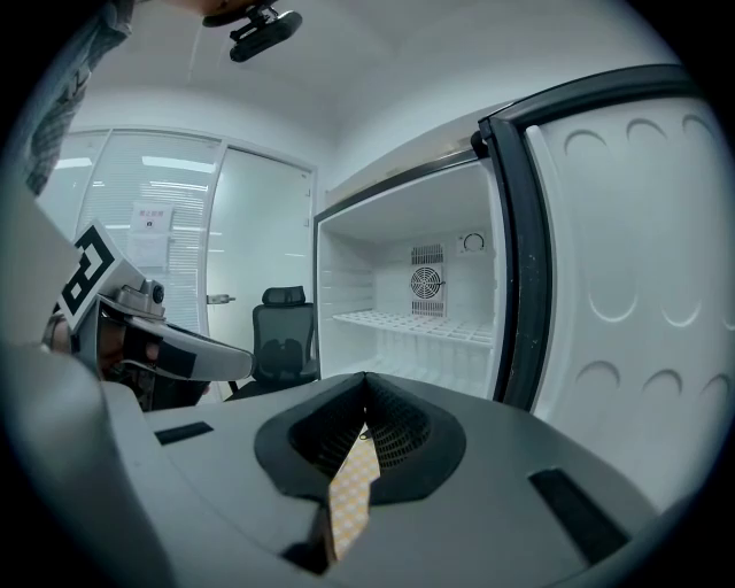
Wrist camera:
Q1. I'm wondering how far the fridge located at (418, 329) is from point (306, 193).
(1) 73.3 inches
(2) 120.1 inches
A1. 1

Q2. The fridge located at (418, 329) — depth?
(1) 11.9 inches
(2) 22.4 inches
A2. 1

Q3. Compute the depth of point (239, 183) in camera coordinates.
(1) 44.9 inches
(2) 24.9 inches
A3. 1

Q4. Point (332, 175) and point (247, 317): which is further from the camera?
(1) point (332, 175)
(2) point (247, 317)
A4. 1

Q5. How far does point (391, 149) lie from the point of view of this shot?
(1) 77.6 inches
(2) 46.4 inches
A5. 2

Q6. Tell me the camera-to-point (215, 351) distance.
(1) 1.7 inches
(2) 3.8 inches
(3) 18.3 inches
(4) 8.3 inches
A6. 2

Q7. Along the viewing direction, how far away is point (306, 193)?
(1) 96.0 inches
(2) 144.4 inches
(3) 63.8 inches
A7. 3

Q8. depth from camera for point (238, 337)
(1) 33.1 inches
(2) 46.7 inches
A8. 2

